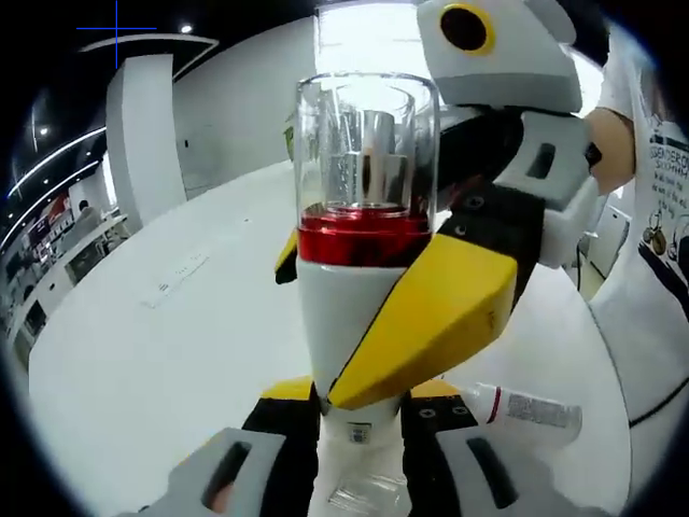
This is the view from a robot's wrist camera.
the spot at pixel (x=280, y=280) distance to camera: 98 millimeters.
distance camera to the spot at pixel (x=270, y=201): 546 millimeters.
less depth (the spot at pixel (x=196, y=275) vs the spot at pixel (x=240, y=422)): The spot at pixel (x=240, y=422).
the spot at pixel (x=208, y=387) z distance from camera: 141 millimeters.
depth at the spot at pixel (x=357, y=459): 105 millimeters.
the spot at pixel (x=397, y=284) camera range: 49 millimeters.
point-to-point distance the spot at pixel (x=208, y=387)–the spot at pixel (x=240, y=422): 46 millimeters.
